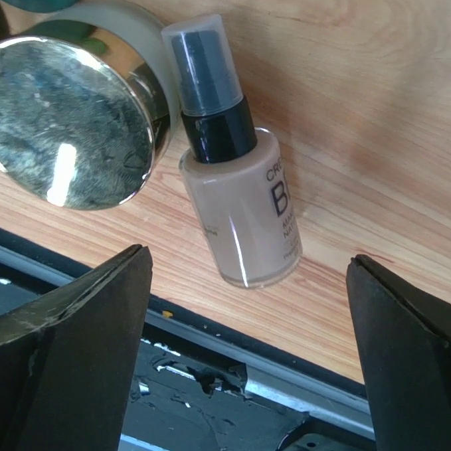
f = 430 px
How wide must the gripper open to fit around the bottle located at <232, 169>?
3cm
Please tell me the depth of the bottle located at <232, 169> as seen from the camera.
13cm
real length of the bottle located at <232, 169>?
9cm
